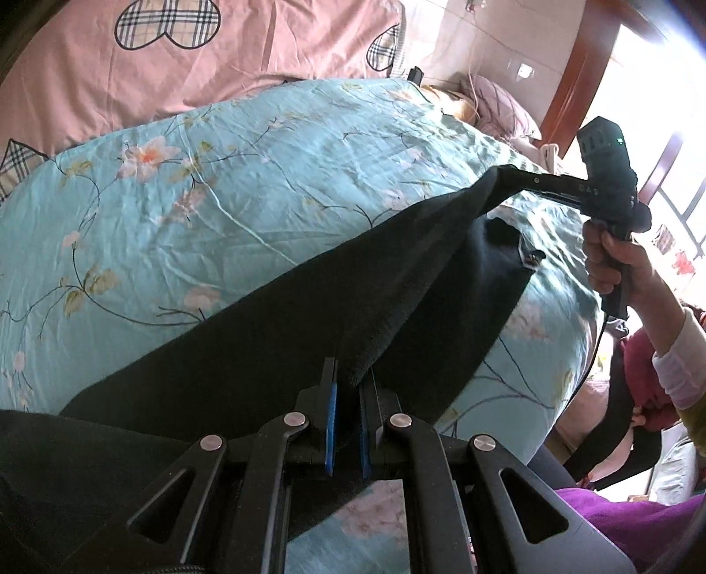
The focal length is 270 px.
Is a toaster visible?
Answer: no
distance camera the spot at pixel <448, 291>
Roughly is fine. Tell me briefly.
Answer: Roughly 22 centimetres from the viewpoint.
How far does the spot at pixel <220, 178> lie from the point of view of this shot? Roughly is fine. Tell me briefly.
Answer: 29 centimetres.
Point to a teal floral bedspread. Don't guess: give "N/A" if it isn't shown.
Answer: <230, 186>
